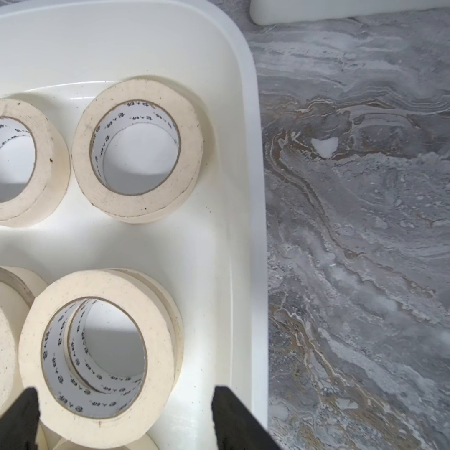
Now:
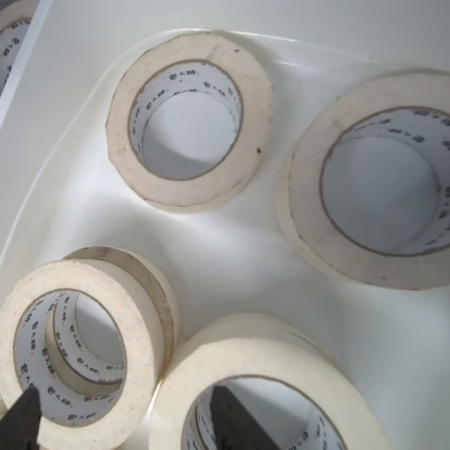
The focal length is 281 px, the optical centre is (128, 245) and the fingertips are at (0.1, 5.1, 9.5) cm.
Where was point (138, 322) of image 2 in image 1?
out of view
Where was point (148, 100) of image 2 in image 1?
out of view
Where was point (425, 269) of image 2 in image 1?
[164, 192]
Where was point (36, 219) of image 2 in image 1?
out of view
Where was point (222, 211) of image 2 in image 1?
[59, 210]
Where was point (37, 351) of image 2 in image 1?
out of view
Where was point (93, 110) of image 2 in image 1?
out of view
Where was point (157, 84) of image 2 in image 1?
out of view
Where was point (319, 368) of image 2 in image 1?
[103, 277]
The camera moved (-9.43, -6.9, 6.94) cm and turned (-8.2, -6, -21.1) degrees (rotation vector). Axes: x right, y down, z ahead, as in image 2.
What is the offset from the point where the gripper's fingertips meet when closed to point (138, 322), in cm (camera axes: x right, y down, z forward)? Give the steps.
In image 1: out of view, so can't triangulate
Depth ≈ 16.9 cm
Right of the camera ≈ 0.6 cm
Down from the camera ≈ 4.3 cm
From the fingertips = (right, down, depth) - fingertips = (0.6, 4.3, 16.9) - (0.1, 5.1, 9.5) = (0.5, -0.8, 7.4) cm
Would the fingertips close on that exact spot? no
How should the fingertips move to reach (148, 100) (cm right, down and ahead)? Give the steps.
In image 1: out of view, so can't triangulate
Depth ≈ 23.0 cm
Right of the camera ≈ 1.6 cm
Down from the camera ≈ -11.0 cm
From the fingertips = (right, down, depth) - fingertips = (1.6, -11.0, 23.0) - (0.1, 5.1, 9.5) = (1.5, -16.1, 13.5) cm
Would the fingertips close on that exact spot? no
